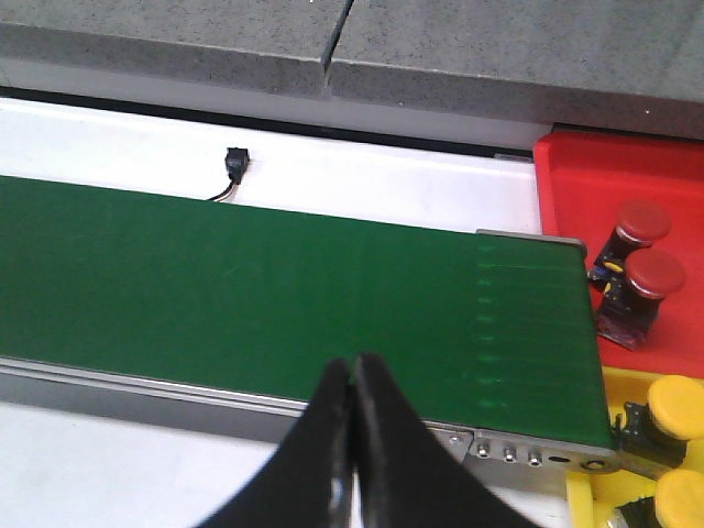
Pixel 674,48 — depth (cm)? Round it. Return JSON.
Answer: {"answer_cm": 52}
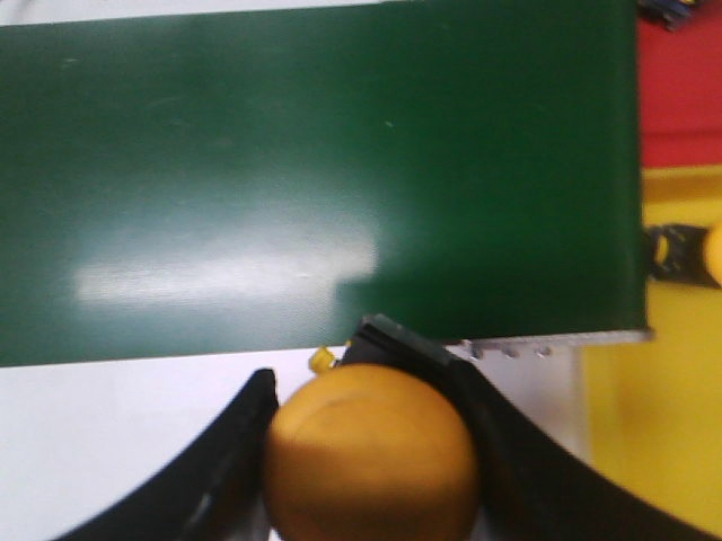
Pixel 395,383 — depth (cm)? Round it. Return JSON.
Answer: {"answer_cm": 10}
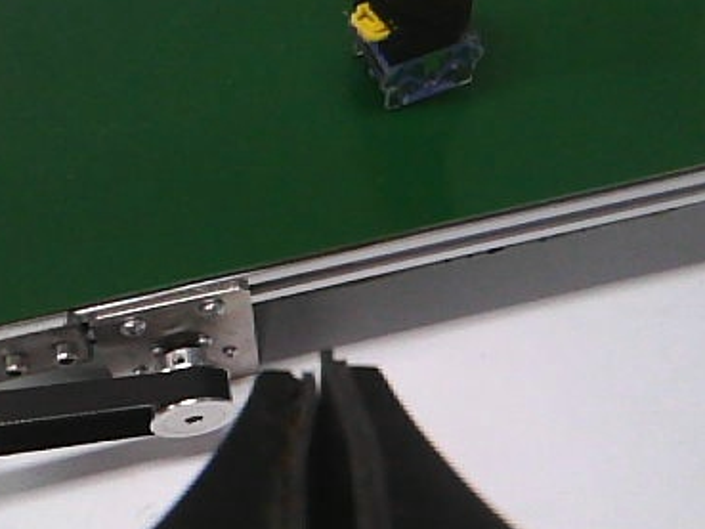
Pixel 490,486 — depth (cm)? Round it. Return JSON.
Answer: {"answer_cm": 33}
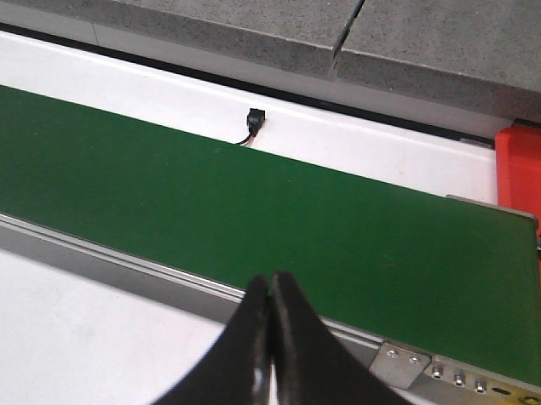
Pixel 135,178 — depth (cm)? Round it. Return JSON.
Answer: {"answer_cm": 38}
